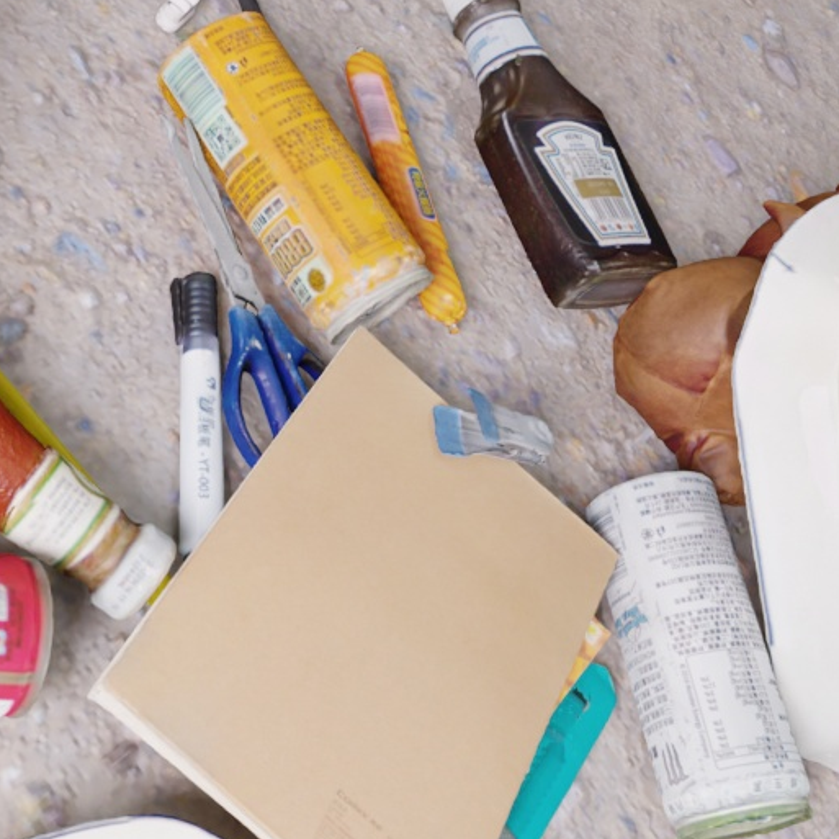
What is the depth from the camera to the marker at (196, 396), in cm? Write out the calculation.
Opposite edges: (190, 272), (199, 542)
Physical span parallel to the image plane ~ 10.8 cm
Span in pixels = sqrt((199 - 190)**2 + (542 - 272)**2) = 270 px
Focal length ~ 1500 px
Depth = focal length * physical span / span in pixels = 1500 * 10.8 / 270 = 60.0 cm
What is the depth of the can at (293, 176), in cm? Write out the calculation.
Opposite edges: (197, 29), (388, 315)
Physical span parallel to the image plane ~ 15.2 cm
Span in pixels = sqrt((388 - 197)**2 + (315 - 29)**2) = 344 px
Depth = focal length * physical span / span in pixels = 1500 * 15.2 / 344 = 66.3 cm
